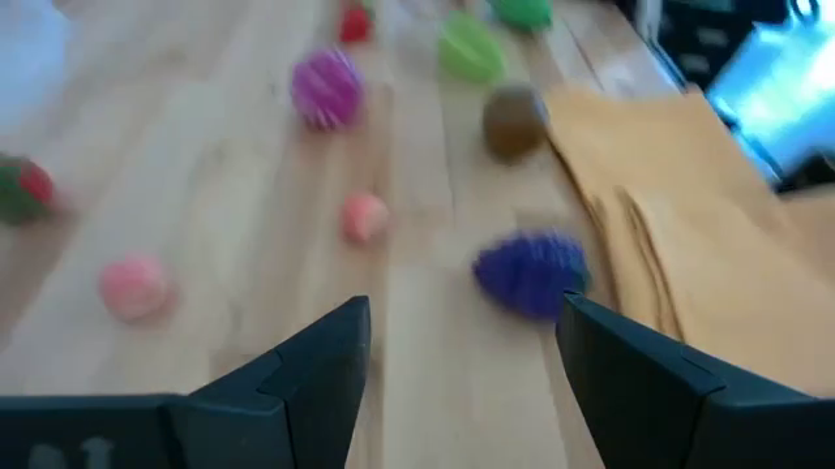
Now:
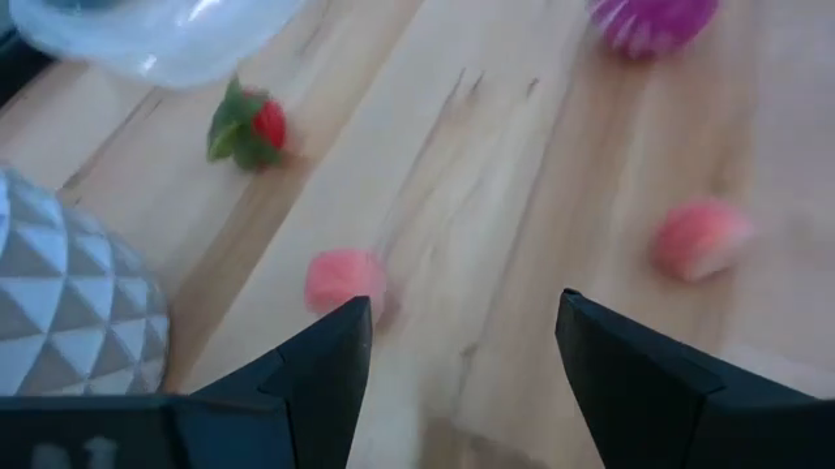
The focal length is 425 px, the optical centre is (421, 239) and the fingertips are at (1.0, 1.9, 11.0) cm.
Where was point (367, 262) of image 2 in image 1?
[151, 261]
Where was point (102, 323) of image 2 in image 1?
out of view
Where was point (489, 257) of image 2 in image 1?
[245, 248]
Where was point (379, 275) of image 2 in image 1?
[163, 272]
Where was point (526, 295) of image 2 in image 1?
[273, 265]
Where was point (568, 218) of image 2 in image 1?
[294, 218]
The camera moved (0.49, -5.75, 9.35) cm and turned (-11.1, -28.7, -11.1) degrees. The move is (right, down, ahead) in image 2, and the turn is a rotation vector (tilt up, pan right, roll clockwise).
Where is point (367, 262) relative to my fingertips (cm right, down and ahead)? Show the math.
Same point in image 1: (151, 261)
Lens distortion: small
Corrected for the turn = (151, 261) rotated by (11.1, 28.7, 11.1) degrees = (399, 154)
Disparity in y = 154 − 262 = -108 px
Pixels from centre = 154 − 239 = -85 px
Depth = (focal length × move down − pixels from centre × move ahead) / disparity = (425 × (-5.75) − (-85) × 9.35) / (-108) = (-2443.75 − (-794.75)) / (-108) = -1649 / (-108) = 15.3 cm
Right of the camera = (x − centre x) × depth / focal length = (367 − 421) × 15.3 / 425 = -1.9 cm
Down from the camera = (y − centre y) × depth / focal length = (262 − 239) × 15.3 / 425 = 0.8 cm
From the fingertips = (right, down, depth) − fingertips = (-1.9, 0.8, 15.3) − (1.0, 1.9, 11.0) = (-2.9, -1.1, 4.3) cm
Would closing now pinch that exact spot? no
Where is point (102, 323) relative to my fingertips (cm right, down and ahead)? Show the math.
Same point in image 1: out of view, so can't triangulate
Estimated depth ≈ 14.4 cm
Right of the camera ≈ -11.0 cm
Down from the camera ≈ 2.9 cm
From the fingertips = (right, down, depth) − fingertips = (-11.0, 2.9, 14.4) − (1.0, 1.9, 11.0) = (-12.0, 1.0, 3.4) cm
Would closing now pinch that exact spot? no
